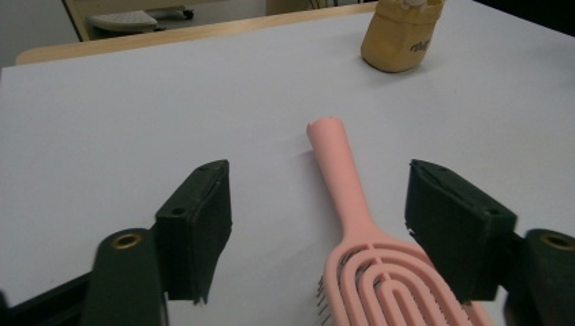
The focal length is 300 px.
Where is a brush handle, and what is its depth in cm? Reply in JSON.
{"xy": [326, 129], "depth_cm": 22.2}
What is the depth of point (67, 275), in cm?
16.6
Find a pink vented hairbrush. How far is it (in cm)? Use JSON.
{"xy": [384, 288], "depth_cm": 14.2}
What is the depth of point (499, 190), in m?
0.237
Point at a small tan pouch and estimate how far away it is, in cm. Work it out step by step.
Pixel: (402, 25)
Edge pixels: (372, 20), (428, 41)
Size in pixels = sqrt((428 - 372)**2 + (41 - 20)**2) = 60 px
Physical size ~ 7.0 cm
Depth = focal length * physical size / size in pixels = 300 * 7.0 / 60 = 35.0 cm
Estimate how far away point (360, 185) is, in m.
0.198
